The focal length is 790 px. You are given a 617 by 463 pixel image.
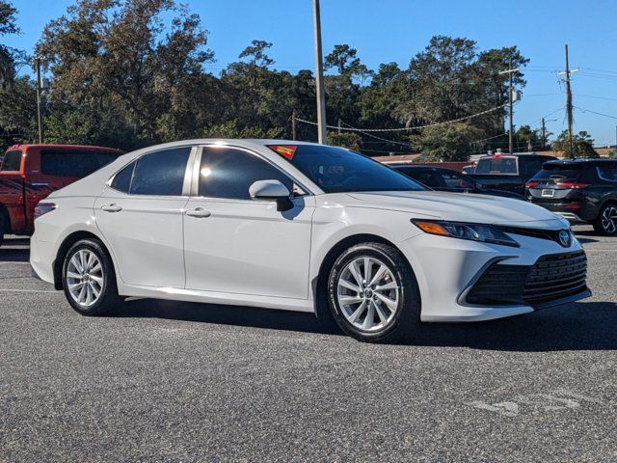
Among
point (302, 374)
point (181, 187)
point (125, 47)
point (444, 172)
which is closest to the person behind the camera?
point (302, 374)

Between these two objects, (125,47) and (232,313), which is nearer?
(232,313)

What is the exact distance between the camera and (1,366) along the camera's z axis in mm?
5328

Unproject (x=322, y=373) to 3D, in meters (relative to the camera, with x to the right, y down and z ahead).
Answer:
(0.09, 0.88, 4.88)

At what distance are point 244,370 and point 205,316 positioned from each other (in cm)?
220

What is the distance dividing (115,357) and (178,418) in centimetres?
158

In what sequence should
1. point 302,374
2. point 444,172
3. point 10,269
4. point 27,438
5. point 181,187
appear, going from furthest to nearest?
1. point 444,172
2. point 10,269
3. point 181,187
4. point 302,374
5. point 27,438

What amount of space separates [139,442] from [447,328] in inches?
123

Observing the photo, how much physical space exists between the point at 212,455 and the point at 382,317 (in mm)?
2287

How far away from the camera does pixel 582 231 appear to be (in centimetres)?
1673

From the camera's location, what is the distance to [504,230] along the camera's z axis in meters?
5.44

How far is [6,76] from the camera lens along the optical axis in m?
44.0

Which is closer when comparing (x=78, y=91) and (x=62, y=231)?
(x=62, y=231)

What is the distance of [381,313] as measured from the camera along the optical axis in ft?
18.4

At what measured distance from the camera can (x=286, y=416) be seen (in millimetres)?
4066

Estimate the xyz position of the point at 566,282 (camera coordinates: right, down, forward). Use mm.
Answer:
(1886, 370, 5781)

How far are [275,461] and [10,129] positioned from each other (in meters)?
58.5

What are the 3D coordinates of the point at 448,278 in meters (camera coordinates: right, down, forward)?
(0.94, 0.31, 5.31)

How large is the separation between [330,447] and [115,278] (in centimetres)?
397

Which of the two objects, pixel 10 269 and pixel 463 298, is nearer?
pixel 463 298

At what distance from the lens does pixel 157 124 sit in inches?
2007

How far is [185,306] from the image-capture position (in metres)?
7.81

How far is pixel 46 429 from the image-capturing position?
3.97 m
